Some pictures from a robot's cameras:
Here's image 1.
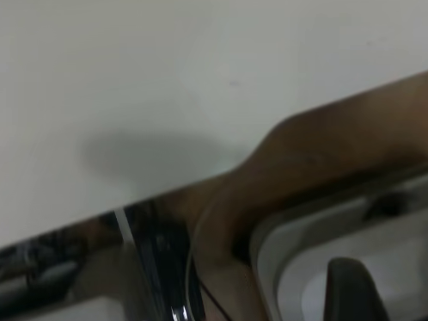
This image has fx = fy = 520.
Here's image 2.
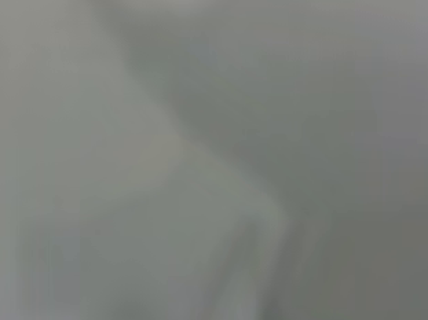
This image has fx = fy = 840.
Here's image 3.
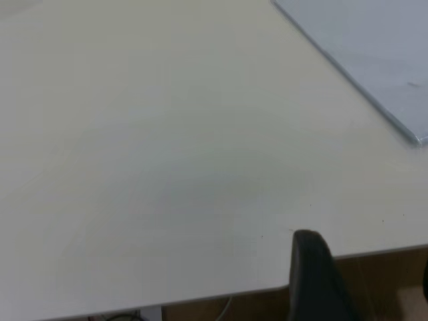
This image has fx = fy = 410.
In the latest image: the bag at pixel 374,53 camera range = 57.5cm
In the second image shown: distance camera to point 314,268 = 27.8cm
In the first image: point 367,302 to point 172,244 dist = 115.2cm
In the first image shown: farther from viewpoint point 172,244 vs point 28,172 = Point 172,244
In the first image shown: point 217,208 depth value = 124.0cm
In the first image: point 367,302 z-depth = 9.9cm
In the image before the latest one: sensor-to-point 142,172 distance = 28.0cm
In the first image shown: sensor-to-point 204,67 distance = 40.1cm
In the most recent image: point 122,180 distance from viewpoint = 51.0cm
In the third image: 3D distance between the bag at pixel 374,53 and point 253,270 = 34.6cm
